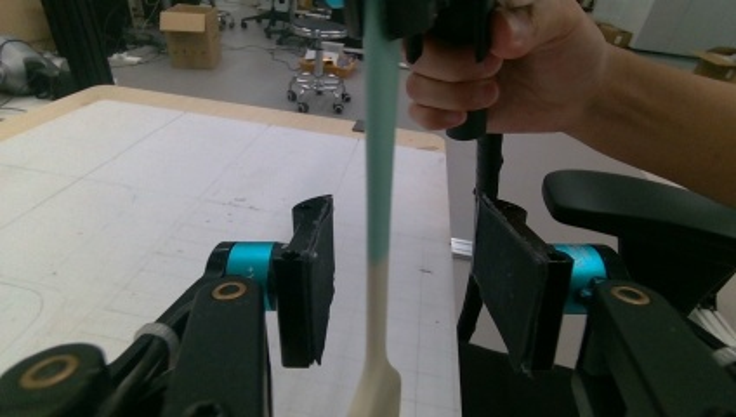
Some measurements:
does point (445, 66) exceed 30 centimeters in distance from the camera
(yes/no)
No.
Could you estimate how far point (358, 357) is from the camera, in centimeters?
Around 24.6 centimeters.
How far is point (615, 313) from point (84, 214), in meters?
Around 0.401 meters.
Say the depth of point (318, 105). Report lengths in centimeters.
Around 235.5 centimeters.
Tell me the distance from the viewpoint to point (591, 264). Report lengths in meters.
Around 0.077 meters.
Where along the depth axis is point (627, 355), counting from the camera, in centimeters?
Around 5.4 centimeters.
